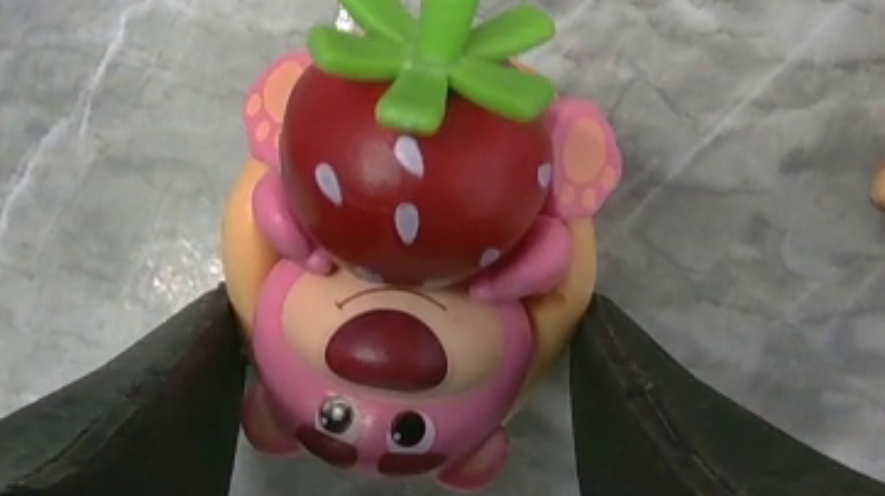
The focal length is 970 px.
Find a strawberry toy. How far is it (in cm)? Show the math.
Position in the image: (416, 133)
Edges: (412, 285), (420, 16)
Apparent size = sqrt((420 - 412)^2 + (285 - 16)^2) = 269 px
Actual size: about 3.1 cm
Depth = focal length * actual size / apparent size = 970 * 3.1 / 269 = 11.2 cm
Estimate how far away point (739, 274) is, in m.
0.15
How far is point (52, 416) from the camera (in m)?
0.10
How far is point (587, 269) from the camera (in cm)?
13.3
